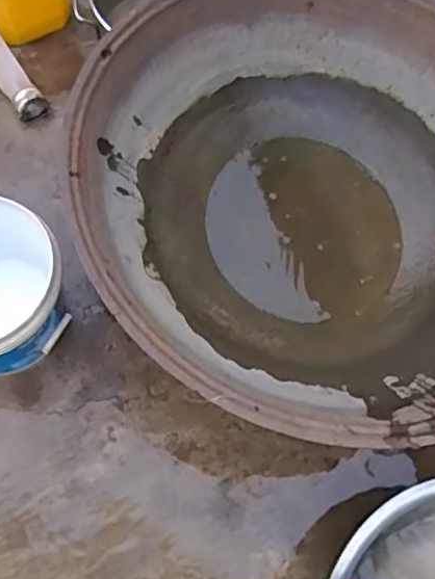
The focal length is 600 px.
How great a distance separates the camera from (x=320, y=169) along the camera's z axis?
47.39 inches

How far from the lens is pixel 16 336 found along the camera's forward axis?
3.027 ft

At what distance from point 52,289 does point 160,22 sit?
1.654ft

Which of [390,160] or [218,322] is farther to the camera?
[390,160]

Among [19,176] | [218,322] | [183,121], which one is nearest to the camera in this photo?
[218,322]

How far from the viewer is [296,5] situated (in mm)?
1094

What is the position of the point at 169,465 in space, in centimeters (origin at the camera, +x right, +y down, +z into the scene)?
(-8.7, 30.5, 112.2)

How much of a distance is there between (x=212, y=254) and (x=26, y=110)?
0.584m

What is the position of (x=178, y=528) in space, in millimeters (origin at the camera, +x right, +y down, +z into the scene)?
(-68, 401, 1098)

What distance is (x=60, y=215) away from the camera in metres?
1.259

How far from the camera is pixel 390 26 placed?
1.106 metres

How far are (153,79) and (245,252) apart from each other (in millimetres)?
362

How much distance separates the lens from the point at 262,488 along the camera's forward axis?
1.128 m

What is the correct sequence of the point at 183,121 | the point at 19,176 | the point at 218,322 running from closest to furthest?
the point at 218,322 < the point at 183,121 < the point at 19,176

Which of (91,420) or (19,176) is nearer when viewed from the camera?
(91,420)

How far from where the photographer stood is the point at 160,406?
1147 millimetres

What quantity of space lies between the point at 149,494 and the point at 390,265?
597 millimetres

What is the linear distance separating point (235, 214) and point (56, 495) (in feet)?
1.923

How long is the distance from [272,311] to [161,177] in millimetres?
317

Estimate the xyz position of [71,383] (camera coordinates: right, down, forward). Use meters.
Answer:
(-0.272, 0.169, 1.143)

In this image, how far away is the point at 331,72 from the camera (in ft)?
3.862

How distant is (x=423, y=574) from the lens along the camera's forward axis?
1076 mm

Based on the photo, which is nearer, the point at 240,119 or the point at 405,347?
the point at 405,347
